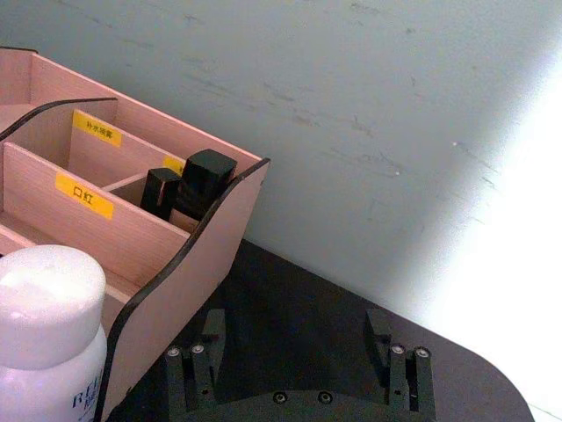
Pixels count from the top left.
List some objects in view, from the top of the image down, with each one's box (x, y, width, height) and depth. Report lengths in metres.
- pink wooden organizer: [0, 47, 269, 374], 0.307 m
- white plastic bottle: [0, 245, 106, 177], 0.107 m

